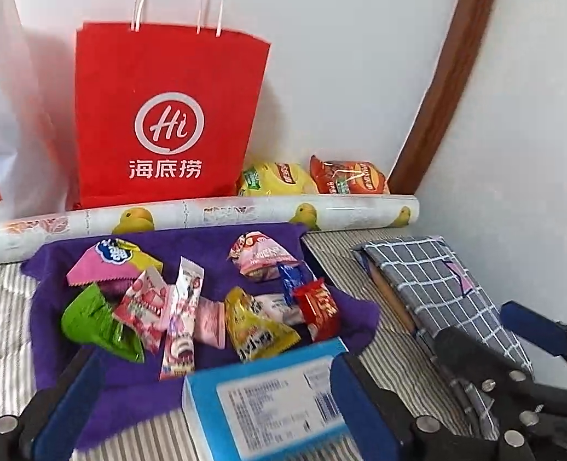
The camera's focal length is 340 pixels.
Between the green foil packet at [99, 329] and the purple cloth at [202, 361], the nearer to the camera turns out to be the green foil packet.
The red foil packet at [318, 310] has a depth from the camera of fourteen inches.
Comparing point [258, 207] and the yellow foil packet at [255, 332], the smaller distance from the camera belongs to the yellow foil packet at [255, 332].
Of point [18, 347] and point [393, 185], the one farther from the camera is point [393, 185].
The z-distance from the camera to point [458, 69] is twenty-four inches.
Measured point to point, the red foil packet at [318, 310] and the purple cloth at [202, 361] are five inches apart.
